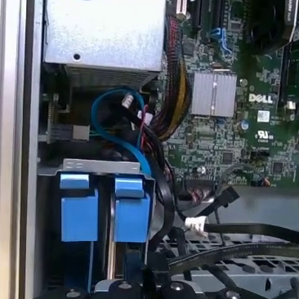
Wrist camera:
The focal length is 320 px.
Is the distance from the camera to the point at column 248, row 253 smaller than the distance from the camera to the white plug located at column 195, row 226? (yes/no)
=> Yes
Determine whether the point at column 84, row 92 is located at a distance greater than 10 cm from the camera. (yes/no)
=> Yes
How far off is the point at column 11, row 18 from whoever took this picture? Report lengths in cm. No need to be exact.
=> 31 cm
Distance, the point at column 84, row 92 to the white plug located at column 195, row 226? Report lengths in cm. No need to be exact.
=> 17 cm
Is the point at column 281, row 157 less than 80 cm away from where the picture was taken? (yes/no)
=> Yes
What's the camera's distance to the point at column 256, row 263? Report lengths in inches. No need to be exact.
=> 12 in
